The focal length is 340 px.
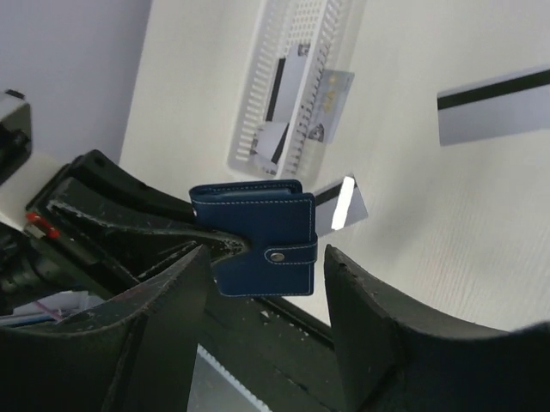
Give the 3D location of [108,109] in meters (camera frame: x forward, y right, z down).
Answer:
(0.770, -0.383, -0.229)

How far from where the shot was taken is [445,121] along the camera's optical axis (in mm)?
315

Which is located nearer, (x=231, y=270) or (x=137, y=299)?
(x=137, y=299)

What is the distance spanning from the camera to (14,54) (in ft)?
2.044

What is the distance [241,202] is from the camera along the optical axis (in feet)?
0.689

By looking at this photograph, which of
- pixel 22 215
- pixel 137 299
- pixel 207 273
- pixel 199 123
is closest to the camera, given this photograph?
pixel 137 299

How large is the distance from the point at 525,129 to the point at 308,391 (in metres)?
0.344

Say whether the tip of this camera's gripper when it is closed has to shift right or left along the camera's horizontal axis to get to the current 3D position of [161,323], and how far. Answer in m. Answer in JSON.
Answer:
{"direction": "left", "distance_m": 0.024}

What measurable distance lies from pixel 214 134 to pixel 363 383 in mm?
491

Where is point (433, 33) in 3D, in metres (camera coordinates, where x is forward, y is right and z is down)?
(0.327, 0.156, -0.172)

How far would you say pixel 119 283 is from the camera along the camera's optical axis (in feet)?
0.744

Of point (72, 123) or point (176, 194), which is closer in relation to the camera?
point (176, 194)

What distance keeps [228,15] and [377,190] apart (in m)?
0.386

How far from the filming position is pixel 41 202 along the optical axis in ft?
0.630

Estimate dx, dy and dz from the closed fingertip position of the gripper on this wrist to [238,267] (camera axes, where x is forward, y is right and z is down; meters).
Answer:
(0.097, -0.023, 0.023)

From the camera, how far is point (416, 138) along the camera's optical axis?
0.332m

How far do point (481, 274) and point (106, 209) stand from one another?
0.985 ft

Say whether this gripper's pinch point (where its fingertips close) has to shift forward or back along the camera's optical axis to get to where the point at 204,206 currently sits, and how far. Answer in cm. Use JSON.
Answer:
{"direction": "forward", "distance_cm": 6.3}

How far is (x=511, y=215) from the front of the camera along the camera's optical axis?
277 mm

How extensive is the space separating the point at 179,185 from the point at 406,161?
0.391 m

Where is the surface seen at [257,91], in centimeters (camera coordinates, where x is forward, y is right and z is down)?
(45.7, -2.4, -16.0)

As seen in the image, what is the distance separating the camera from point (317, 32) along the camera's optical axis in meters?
0.366

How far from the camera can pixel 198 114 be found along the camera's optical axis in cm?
56.6

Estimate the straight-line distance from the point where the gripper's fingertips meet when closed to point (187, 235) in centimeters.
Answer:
8.7

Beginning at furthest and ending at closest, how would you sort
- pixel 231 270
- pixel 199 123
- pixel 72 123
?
1. pixel 72 123
2. pixel 199 123
3. pixel 231 270

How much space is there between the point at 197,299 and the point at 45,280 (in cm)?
17.4
